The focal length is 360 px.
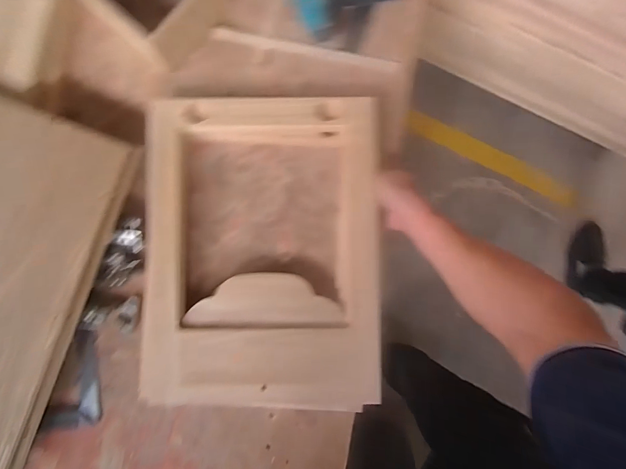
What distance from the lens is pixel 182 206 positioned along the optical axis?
0.571 m

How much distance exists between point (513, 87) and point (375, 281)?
3.398ft

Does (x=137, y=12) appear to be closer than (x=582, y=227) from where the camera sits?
Yes

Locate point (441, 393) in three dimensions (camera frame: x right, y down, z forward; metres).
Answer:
(0.317, 0.395, 0.905)

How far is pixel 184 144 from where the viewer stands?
56.6 centimetres

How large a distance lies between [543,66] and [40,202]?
52.28 inches

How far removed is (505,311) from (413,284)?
649 mm

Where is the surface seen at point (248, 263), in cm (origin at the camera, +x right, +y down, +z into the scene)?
(-11.0, 4.9, 60.6)

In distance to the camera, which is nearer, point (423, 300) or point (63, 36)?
point (63, 36)

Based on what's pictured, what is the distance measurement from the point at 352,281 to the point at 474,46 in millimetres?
934

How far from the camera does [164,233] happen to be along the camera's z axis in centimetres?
56.0

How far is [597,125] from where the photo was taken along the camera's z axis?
125.7 centimetres

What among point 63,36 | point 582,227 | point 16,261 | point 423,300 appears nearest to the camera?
point 16,261

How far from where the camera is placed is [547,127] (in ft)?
4.610

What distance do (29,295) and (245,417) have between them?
381 mm

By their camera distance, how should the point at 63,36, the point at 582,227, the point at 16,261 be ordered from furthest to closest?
the point at 582,227
the point at 63,36
the point at 16,261

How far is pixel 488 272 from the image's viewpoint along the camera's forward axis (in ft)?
1.409

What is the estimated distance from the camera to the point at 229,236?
0.601 meters

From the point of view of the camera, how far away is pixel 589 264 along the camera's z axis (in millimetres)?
1362

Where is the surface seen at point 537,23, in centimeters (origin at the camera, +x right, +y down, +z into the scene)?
(59.2, -56.1, 97.7)

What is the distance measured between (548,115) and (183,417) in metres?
1.447

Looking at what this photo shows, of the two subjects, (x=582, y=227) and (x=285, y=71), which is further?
(x=582, y=227)

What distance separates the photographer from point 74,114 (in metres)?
0.591
